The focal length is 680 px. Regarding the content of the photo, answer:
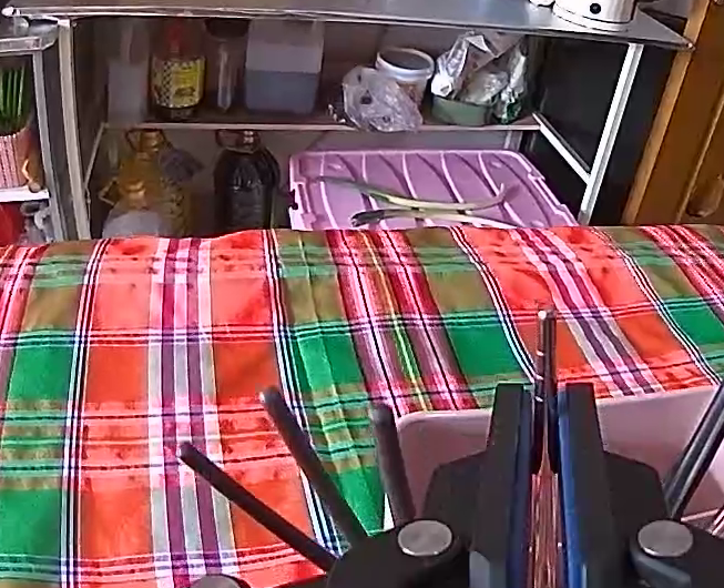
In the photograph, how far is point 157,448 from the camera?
1.223 feet

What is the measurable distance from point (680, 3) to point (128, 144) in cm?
123.5

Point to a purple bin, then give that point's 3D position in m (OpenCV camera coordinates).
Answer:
(425, 190), at (0.125, -0.206, 1.351)

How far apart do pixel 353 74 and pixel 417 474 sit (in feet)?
4.23

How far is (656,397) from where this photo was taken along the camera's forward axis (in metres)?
0.25

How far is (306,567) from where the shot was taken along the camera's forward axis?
323mm

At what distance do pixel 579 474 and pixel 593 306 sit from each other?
0.44 m

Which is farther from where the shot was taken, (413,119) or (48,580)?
(413,119)

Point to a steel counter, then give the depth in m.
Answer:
(336, 1), 1.032 m

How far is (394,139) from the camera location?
4.918 ft

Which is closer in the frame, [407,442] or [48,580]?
[407,442]

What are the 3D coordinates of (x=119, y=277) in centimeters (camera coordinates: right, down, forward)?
(-17.7, -0.8, 47.2)

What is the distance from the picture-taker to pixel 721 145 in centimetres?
136.9

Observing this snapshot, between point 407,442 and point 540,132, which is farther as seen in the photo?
point 540,132

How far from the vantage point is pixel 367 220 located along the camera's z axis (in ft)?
4.09

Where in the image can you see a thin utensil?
(547,340)

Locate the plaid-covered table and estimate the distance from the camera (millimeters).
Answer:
(136,373), 414 millimeters

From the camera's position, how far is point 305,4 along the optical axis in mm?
1003

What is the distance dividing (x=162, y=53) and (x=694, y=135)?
1138 millimetres

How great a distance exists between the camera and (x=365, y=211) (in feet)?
4.18

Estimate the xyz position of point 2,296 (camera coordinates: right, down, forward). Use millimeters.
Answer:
(-264, 8, 445)
